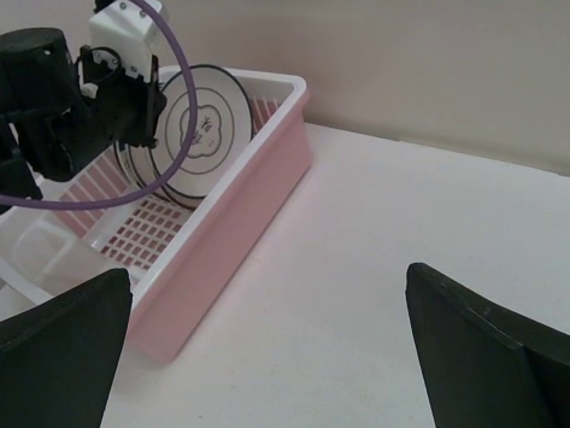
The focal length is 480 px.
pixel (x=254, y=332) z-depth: 597 millimeters
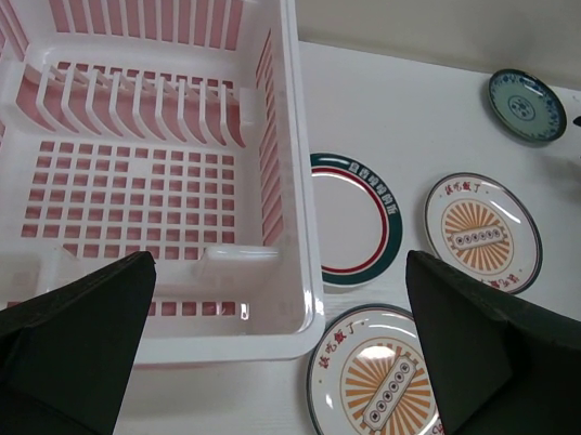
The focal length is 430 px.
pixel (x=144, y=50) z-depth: 539 millimeters
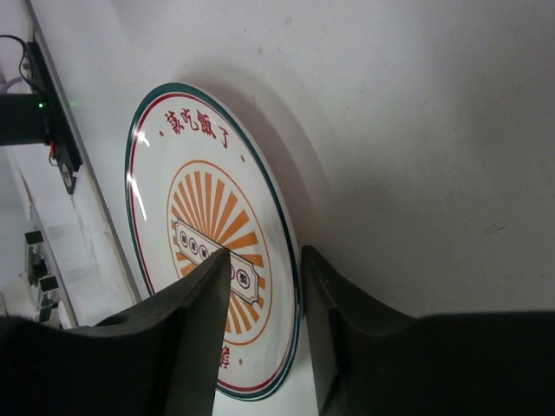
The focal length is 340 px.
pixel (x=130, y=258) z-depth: 324 millimeters
